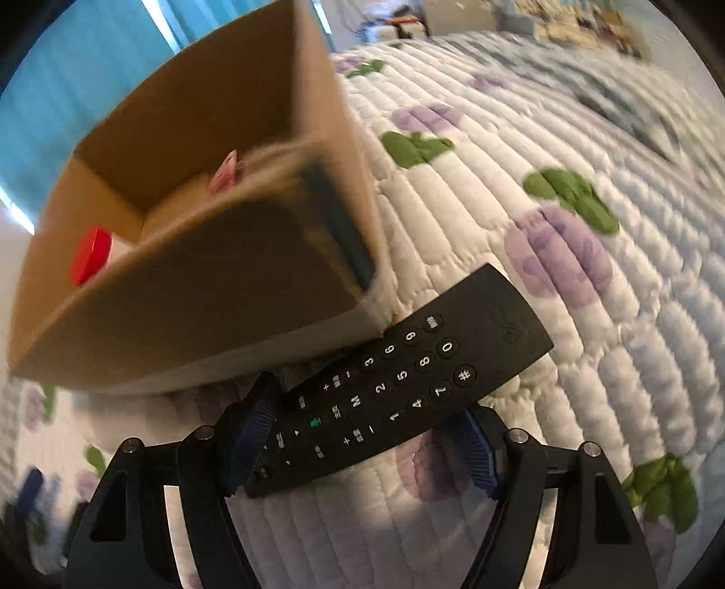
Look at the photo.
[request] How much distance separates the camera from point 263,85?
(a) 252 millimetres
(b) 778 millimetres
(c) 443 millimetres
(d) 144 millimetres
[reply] (d)
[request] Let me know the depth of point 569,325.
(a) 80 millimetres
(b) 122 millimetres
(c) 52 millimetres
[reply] (a)
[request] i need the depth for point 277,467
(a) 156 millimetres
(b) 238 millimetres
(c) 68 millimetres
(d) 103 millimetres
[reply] (d)
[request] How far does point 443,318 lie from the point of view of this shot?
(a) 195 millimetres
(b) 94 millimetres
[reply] (b)
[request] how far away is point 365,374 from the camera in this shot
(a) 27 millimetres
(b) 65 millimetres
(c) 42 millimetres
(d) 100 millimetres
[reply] (d)
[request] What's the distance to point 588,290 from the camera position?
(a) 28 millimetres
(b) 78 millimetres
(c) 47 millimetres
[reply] (b)
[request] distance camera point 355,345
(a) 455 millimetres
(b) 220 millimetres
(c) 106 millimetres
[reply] (c)
